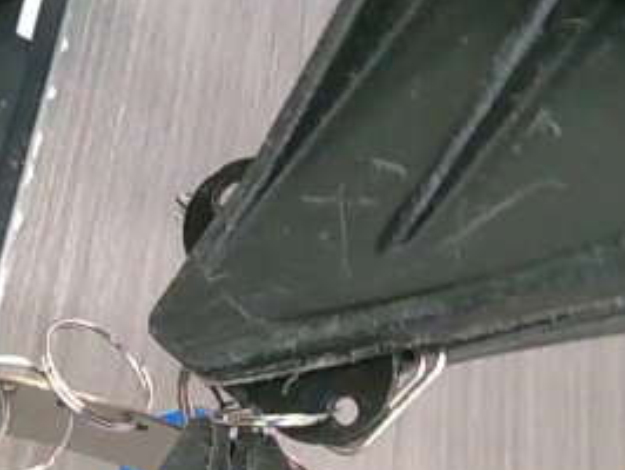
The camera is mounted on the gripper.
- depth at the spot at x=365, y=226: 0.127 m
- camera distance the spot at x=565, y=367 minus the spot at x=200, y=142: 0.104 m
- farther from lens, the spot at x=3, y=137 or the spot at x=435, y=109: the spot at x=3, y=137
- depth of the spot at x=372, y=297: 0.124 m
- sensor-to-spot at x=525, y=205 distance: 0.120 m
